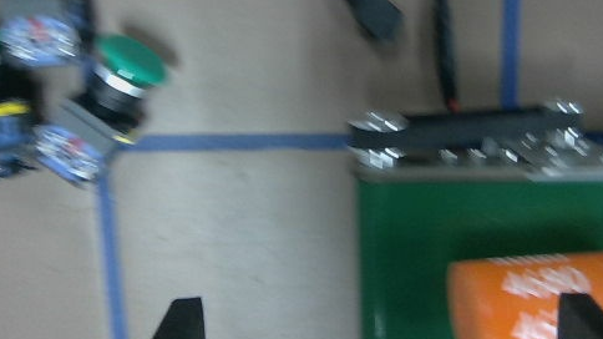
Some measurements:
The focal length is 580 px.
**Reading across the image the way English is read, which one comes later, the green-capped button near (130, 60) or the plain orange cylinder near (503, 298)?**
the plain orange cylinder

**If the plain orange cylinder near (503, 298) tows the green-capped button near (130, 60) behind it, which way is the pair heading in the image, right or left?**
right

